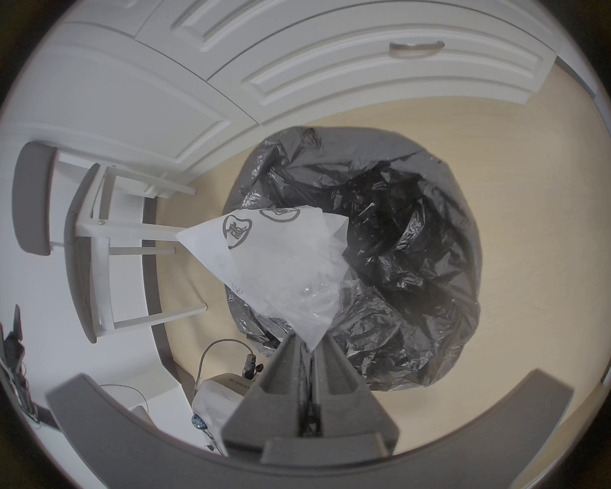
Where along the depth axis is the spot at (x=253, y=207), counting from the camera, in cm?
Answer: 14.7 centimeters
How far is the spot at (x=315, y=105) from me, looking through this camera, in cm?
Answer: 33.2 centimeters
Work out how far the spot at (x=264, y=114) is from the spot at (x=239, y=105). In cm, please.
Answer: 6.8 centimeters
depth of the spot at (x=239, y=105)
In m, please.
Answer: 0.298 meters
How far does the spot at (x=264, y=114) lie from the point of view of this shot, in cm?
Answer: 34.3 centimeters
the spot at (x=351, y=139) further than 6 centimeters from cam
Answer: yep
